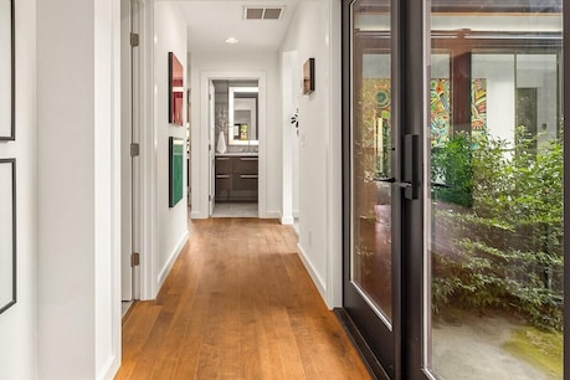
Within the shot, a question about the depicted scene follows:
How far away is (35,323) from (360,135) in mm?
1870

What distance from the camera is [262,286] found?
3578 mm

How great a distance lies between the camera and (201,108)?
21.7ft

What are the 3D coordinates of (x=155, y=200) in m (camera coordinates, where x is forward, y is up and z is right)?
(3.20, -0.07, -0.92)

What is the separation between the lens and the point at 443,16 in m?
1.57

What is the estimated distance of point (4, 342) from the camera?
155 cm

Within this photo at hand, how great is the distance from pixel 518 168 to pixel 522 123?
0.37ft

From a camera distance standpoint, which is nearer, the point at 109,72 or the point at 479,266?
the point at 479,266

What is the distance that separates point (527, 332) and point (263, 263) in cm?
318

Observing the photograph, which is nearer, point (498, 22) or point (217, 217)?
point (498, 22)

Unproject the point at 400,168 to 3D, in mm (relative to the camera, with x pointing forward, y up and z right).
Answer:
(1932, 92, 466)

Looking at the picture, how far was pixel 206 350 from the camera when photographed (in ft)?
7.88

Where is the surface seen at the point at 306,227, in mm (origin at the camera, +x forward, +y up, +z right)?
(4184, -333, 179)

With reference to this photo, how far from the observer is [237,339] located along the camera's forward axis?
8.39 feet

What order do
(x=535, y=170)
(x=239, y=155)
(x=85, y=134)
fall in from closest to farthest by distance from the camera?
(x=535, y=170) → (x=85, y=134) → (x=239, y=155)

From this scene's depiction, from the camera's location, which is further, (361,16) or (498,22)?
(361,16)

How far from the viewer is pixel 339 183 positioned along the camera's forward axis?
9.93ft

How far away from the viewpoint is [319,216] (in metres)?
3.44

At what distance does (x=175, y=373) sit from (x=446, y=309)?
4.09 ft

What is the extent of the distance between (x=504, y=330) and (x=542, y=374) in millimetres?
163

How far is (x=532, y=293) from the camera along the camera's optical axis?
117cm

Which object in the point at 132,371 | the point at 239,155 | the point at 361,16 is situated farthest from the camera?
the point at 239,155

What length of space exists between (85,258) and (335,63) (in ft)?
6.36
